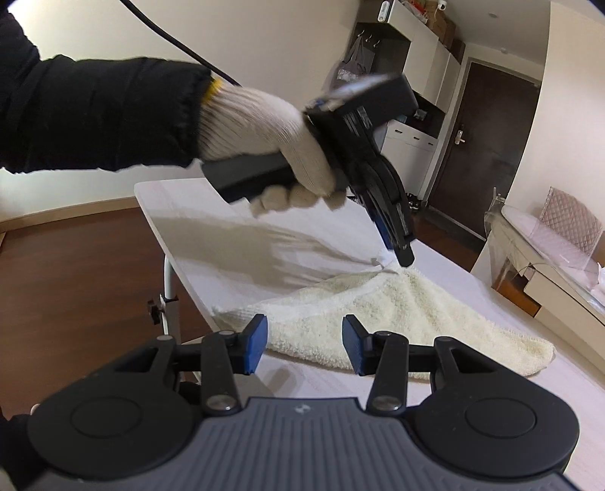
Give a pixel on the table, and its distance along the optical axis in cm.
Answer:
(212, 241), 34.4 cm

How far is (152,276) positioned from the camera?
1.27m

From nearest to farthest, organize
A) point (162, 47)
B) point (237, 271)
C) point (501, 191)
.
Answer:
point (237, 271), point (162, 47), point (501, 191)

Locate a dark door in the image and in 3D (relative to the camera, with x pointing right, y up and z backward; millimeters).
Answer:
[487, 143], at (2249, 1364, -2642)

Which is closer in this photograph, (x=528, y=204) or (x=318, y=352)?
(x=318, y=352)

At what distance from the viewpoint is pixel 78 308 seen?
957mm

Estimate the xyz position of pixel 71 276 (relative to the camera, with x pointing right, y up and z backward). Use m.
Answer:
(-1.174, -0.099, -1.082)

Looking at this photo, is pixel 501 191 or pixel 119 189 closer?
pixel 119 189

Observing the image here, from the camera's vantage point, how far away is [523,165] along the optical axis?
52.76 inches

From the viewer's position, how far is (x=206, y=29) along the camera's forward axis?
1303 millimetres

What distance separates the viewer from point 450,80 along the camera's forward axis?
2.52 m

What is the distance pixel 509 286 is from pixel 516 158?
3.15 meters

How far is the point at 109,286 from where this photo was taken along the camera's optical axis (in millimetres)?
1120

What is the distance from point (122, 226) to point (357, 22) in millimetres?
2570

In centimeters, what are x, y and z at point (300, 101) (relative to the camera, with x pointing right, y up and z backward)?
(-0.6, 128.5, -206.9)

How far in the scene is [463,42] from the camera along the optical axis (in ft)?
7.62

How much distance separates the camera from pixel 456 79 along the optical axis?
8.432ft

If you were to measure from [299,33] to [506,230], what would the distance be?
2.12m

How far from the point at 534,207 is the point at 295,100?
1.95 m
